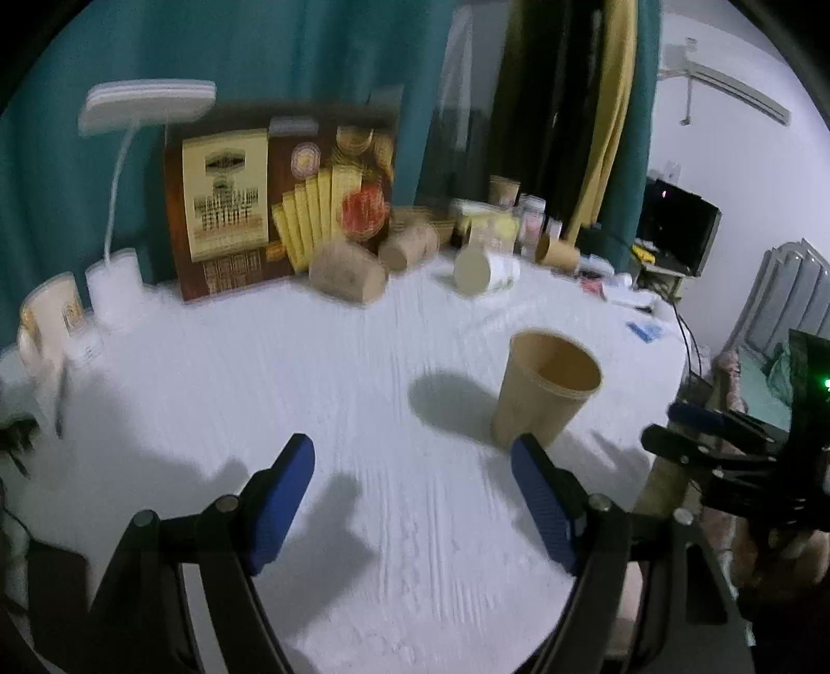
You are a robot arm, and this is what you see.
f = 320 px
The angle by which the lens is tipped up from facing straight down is 55°.
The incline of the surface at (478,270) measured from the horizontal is 86°.
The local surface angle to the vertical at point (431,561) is 90°.
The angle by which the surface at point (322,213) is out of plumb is 0°.
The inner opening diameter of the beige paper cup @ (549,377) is 7 centimeters.
